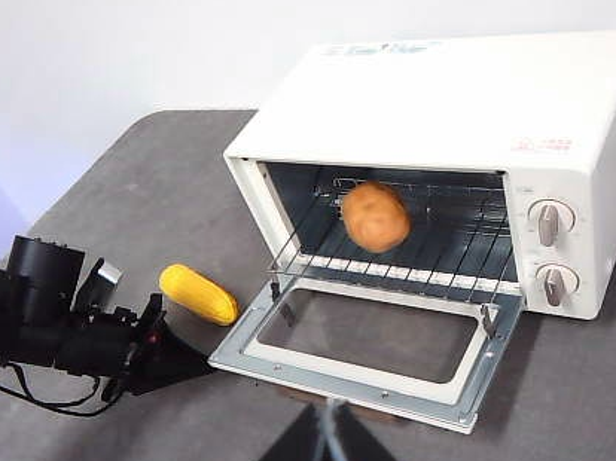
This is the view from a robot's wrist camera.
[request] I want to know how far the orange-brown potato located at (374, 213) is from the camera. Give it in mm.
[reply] 650 mm from the camera.
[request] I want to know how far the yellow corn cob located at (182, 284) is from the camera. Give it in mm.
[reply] 818 mm from the camera.
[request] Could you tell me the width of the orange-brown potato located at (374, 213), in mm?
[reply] About 62 mm, judging by the image.
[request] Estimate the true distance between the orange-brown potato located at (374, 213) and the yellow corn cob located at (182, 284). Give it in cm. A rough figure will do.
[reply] About 29 cm, straight-line.
